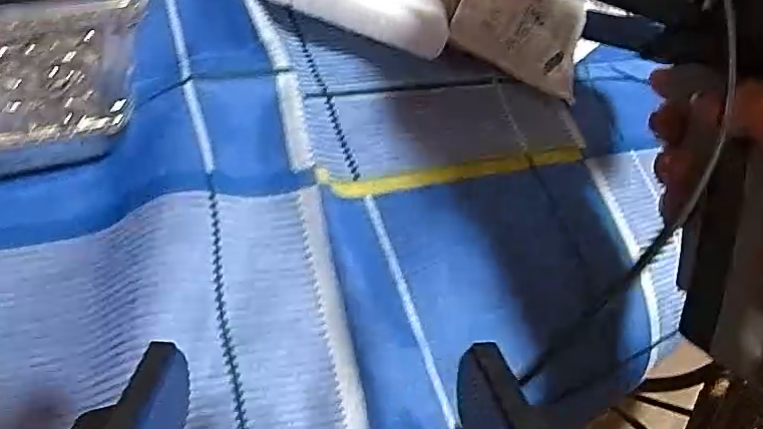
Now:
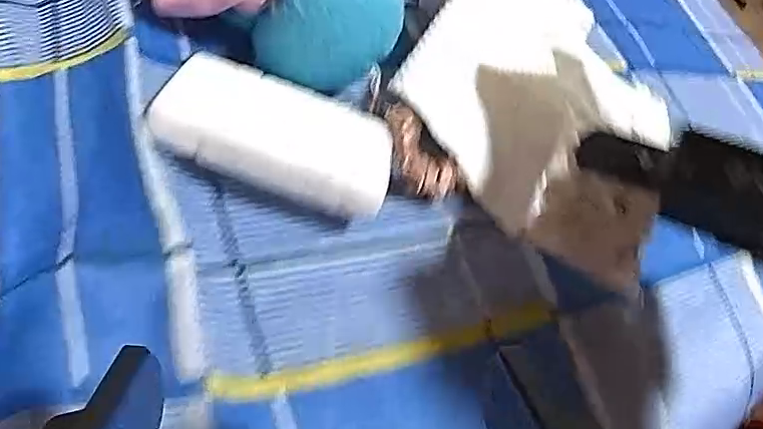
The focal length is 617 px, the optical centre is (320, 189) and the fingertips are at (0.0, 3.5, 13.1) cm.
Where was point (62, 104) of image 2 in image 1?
out of view
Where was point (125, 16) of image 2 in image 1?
out of view
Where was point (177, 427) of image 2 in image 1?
[292, 211]
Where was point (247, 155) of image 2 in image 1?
[339, 2]
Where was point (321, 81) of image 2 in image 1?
out of view
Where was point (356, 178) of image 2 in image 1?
[426, 26]
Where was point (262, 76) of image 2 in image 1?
out of view
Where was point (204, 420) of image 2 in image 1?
[313, 205]
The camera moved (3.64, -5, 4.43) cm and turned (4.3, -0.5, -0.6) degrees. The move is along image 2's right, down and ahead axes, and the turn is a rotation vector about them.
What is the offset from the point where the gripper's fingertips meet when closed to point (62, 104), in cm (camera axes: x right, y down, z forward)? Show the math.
Match in image 1: out of view, so can't triangulate
Depth ≈ 24.5 cm
Right of the camera ≈ -11.0 cm
Down from the camera ≈ -3.6 cm
From the fingertips = (right, down, depth) - fingertips = (-11.0, -3.6, 24.5) - (0.0, 3.5, 13.1) = (-11.0, -7.1, 11.4) cm
Between the fingers? no
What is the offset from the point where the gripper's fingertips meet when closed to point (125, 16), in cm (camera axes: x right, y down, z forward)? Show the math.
Match in image 1: out of view, so can't triangulate
Depth ≈ 25.5 cm
Right of the camera ≈ -8.6 cm
Down from the camera ≈ -7.6 cm
From the fingertips = (right, down, depth) - fingertips = (-8.6, -7.6, 25.5) - (0.0, 3.5, 13.1) = (-8.6, -11.1, 12.4) cm
Between the fingers? no
